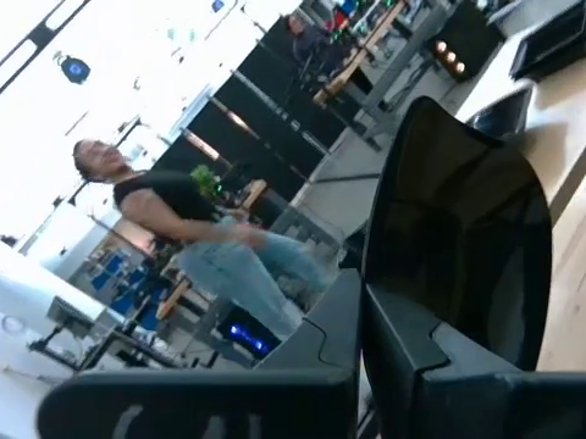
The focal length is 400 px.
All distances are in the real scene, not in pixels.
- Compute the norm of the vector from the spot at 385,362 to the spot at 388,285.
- roughly 1.3 inches
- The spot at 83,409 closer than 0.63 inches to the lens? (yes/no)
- no
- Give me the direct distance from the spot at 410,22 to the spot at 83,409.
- roughly 151.9 inches
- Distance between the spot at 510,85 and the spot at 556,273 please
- roughly 7.5 inches
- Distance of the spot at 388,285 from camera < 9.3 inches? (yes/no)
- yes
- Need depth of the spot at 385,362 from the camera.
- roughly 3.0 inches
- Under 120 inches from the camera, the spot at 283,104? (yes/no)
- no
